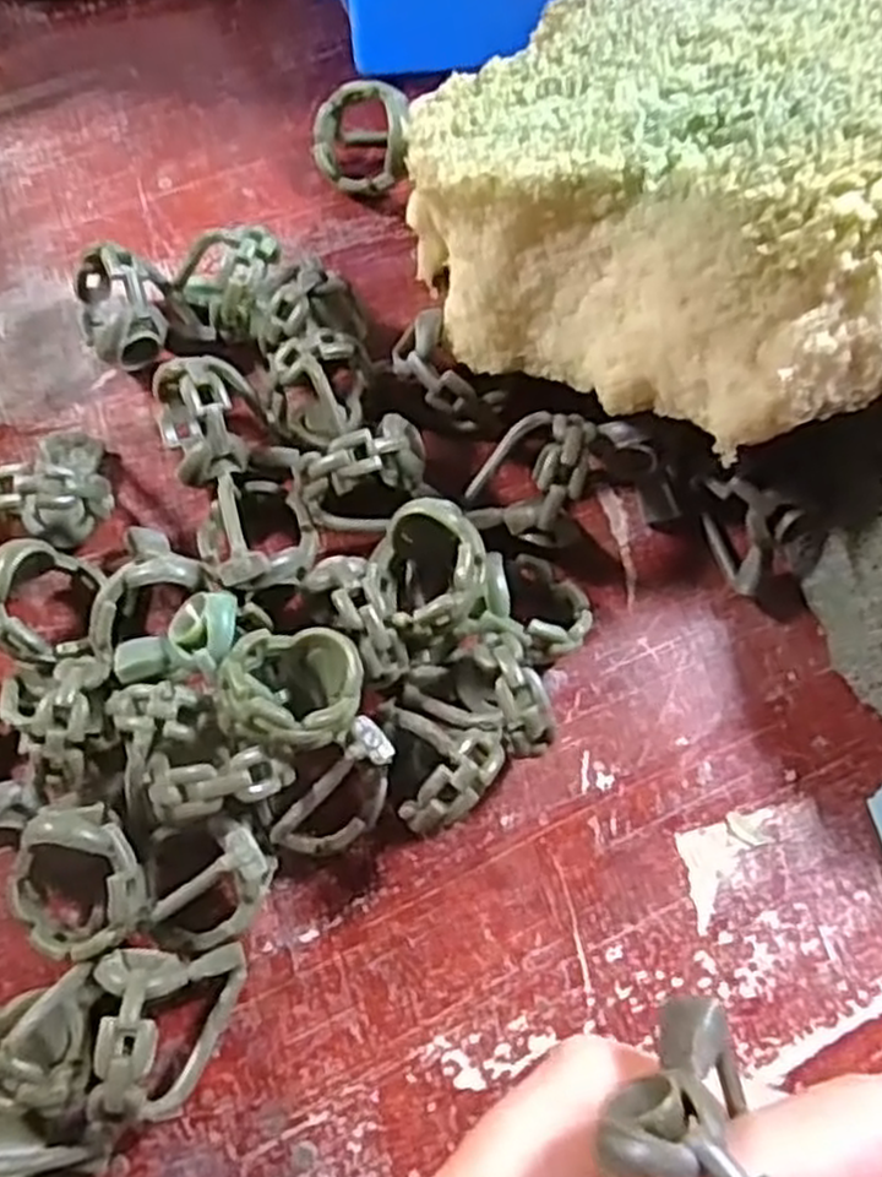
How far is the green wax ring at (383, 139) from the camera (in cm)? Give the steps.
Endpoints: (362, 79), (362, 198)
True size ≈ 2.8 cm
Size in pixels = 198 − 79 = 119 px
Focal length ≈ 920 px
Distance = focal length × true size ÷ size in pixels = 920 × 2.8 ÷ 119 = 21.6 cm
